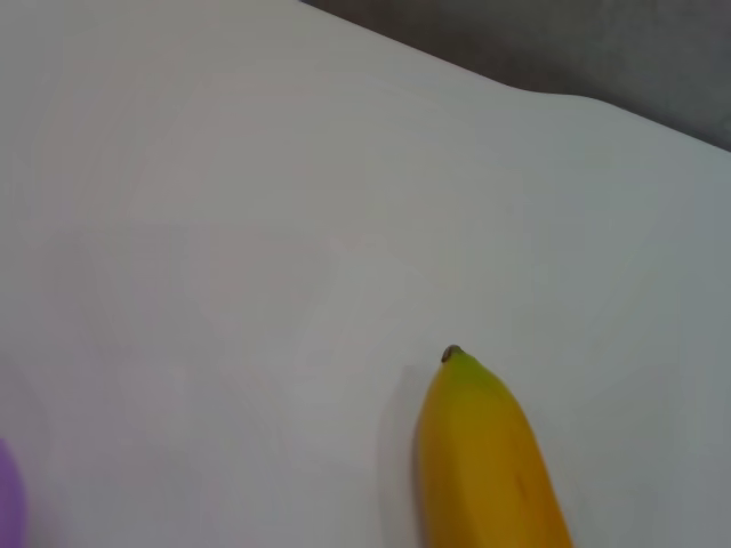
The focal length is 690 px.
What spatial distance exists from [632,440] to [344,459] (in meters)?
0.109

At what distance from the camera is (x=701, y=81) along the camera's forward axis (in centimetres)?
39.4

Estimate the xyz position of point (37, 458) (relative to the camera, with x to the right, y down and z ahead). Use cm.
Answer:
(-9.8, 5.4, 20.4)

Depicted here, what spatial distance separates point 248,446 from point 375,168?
0.157m

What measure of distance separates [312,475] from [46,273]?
12.1cm

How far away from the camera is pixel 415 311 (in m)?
0.274

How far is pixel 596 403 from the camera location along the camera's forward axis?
0.863 feet

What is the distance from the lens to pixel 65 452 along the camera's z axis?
207 mm

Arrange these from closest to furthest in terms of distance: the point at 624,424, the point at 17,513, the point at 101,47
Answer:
the point at 17,513 < the point at 624,424 < the point at 101,47

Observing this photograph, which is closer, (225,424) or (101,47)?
(225,424)

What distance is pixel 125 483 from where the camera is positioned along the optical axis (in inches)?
8.07

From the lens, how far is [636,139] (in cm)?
39.3

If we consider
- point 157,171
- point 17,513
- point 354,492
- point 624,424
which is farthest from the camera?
point 157,171

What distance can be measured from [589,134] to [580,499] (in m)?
0.223

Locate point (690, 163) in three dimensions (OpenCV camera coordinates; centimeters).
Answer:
(17.6, -6.2, 38.8)

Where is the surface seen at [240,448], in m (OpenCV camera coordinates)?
(-0.042, 0.055, 0.220)

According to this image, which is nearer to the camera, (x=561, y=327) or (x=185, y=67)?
(x=561, y=327)

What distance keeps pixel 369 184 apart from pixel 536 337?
10.4 centimetres

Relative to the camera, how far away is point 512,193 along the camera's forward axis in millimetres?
339

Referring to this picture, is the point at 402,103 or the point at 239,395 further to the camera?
the point at 402,103

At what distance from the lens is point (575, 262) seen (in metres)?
0.315

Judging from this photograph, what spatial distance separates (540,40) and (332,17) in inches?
4.88

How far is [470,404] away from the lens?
206mm
